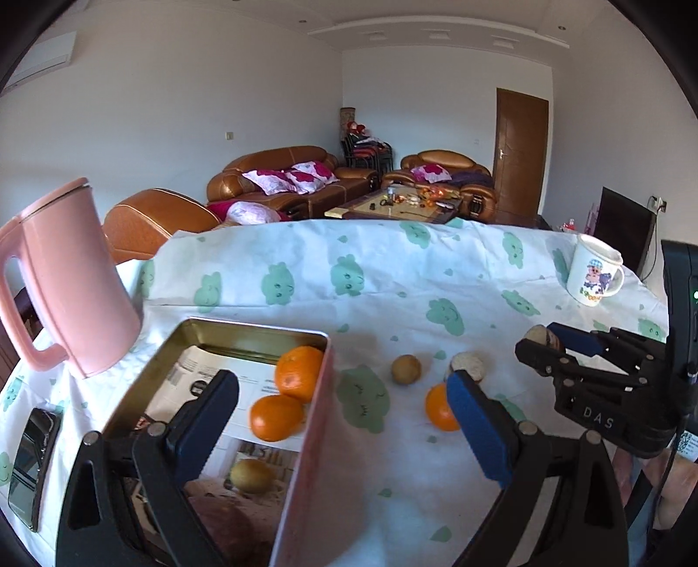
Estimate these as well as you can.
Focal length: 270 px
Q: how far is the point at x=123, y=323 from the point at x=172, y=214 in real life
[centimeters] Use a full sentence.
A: The point at x=172, y=214 and the point at x=123, y=323 sit about 96.3 cm from each other.
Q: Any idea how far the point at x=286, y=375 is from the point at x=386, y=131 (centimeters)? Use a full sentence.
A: The 3D distance between the point at x=286, y=375 and the point at x=386, y=131 comes to 463.9 cm.
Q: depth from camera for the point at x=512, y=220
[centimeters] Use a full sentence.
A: Relative to the camera, the point at x=512, y=220 sits at a depth of 323.2 cm.
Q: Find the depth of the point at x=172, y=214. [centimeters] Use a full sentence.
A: The depth of the point at x=172, y=214 is 97.8 cm.
